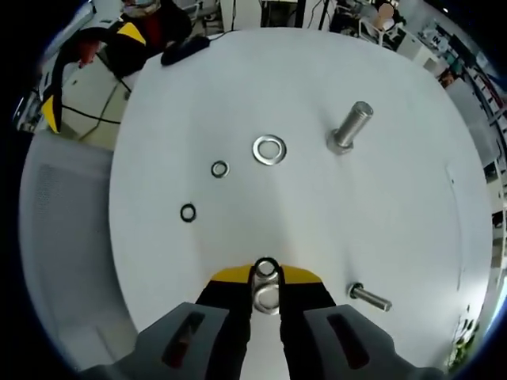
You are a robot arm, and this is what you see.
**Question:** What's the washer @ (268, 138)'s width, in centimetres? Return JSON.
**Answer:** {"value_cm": 3}

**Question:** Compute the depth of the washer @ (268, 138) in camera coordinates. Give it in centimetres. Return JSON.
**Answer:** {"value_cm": 17}

